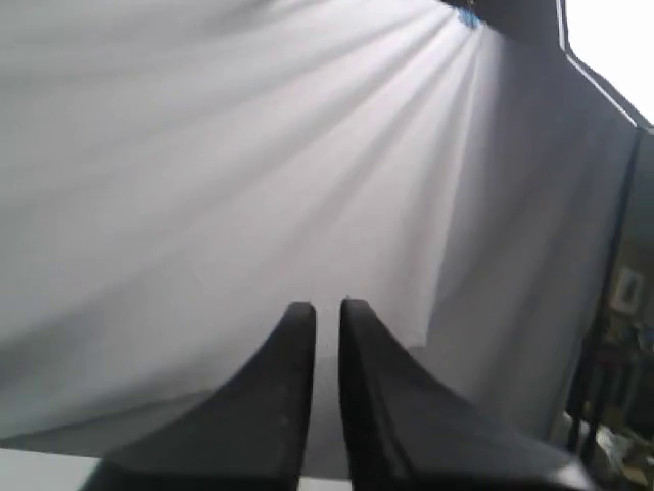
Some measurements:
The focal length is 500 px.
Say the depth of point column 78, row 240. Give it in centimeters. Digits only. 75.8
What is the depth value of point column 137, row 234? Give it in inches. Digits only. 31.5
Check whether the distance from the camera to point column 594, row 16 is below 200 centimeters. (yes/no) Yes
